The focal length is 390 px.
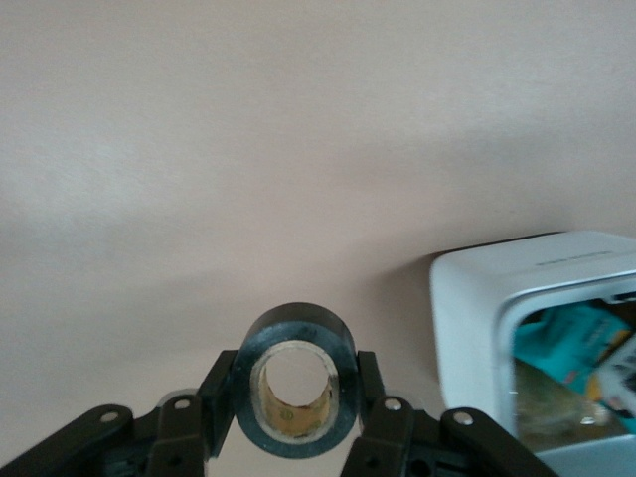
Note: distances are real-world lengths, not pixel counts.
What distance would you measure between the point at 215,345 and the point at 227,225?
102mm

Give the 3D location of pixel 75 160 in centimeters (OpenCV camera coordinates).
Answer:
(-18.1, -6.0, 28.0)

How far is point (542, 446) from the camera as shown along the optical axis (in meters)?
0.241

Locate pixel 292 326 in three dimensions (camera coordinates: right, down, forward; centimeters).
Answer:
(-1.0, 3.1, 14.2)

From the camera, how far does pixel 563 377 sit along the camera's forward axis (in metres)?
0.209

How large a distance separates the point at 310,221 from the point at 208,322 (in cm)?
11.8

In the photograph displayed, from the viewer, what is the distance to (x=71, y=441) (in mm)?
97

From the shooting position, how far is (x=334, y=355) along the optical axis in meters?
0.143

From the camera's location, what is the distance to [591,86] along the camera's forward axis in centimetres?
29.3

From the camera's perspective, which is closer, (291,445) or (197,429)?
(197,429)

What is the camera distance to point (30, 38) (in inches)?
10.29

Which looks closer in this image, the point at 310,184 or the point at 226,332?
the point at 310,184

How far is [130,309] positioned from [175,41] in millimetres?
205

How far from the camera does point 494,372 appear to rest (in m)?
0.207

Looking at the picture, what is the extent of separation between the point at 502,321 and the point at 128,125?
10.88 inches

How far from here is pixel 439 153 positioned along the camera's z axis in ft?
0.972

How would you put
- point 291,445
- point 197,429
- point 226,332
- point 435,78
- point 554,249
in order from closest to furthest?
point 197,429 < point 291,445 < point 554,249 < point 435,78 < point 226,332

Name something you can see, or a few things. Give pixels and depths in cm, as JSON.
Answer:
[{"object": "dark tape roll", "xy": [298, 318], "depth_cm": 14.5}]
